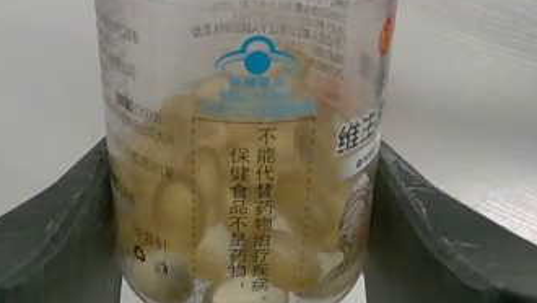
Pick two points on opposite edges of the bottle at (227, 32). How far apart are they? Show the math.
Physical size ≈ 4.8 cm
Opposite edges: (98, 32), (392, 32)
Apparent size = 392 − 98 = 294 px
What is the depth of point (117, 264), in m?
0.126
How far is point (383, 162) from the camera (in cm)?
12.3
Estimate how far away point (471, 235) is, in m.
0.088
